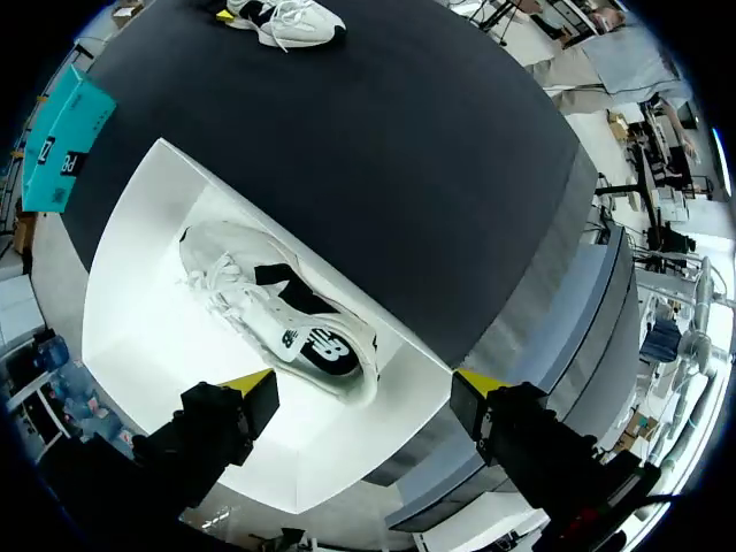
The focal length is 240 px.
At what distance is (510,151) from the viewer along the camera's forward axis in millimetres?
339

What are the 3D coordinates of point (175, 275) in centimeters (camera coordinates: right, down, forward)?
(-27.8, -0.9, 27.5)

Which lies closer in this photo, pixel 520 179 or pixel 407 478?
pixel 520 179

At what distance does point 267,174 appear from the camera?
0.28m

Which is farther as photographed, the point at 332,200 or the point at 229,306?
the point at 332,200

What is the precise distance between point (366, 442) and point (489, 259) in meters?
0.32

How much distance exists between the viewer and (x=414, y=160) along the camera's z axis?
12.36 inches

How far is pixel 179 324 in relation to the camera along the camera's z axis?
0.28 meters

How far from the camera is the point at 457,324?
0.36m

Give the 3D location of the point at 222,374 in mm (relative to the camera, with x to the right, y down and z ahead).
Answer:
(-220, 142, 307)

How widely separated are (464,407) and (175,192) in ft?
1.12

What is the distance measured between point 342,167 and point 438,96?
0.22 metres

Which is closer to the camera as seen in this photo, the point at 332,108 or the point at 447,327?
the point at 332,108

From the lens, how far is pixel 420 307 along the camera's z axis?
0.34 meters

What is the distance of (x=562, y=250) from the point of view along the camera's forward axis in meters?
0.39

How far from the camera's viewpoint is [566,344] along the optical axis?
51.1 cm

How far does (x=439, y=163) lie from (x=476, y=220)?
104mm
